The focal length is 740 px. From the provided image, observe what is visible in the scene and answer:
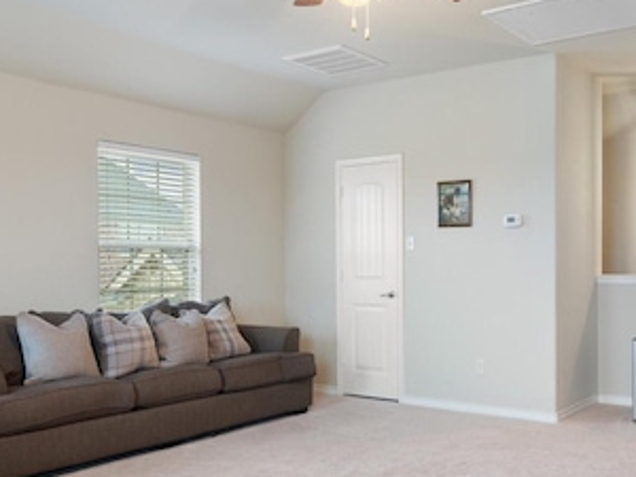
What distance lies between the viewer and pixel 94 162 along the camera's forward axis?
19.6 feet

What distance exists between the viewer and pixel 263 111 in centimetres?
689

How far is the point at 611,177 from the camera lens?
23.1 ft

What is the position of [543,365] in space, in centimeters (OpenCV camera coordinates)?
(171, 97, 536)

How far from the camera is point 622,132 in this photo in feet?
22.8

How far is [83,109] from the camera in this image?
5.93 m

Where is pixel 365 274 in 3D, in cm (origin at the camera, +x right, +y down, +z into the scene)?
(44, 33, 659)

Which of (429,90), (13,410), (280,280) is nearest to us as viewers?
(13,410)

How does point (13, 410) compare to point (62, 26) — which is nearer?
point (13, 410)

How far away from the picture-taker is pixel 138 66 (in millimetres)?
5797

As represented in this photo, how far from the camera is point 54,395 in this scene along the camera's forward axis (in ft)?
14.5

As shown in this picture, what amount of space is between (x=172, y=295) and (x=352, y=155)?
6.47ft

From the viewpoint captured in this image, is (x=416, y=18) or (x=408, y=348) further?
(x=408, y=348)

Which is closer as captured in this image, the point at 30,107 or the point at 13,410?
the point at 13,410

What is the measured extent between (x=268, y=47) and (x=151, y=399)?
2.60 m

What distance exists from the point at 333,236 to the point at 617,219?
2.84 m

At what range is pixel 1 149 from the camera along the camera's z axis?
5473mm

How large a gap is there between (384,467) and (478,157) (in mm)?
2682

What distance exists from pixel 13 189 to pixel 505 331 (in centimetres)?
365

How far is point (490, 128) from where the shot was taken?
5753 mm

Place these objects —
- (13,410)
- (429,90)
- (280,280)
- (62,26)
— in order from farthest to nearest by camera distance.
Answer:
(280,280) > (429,90) > (62,26) > (13,410)

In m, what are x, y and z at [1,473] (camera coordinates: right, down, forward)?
(-1.63, 1.25, 4.18)

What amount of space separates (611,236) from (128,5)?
4.84 metres
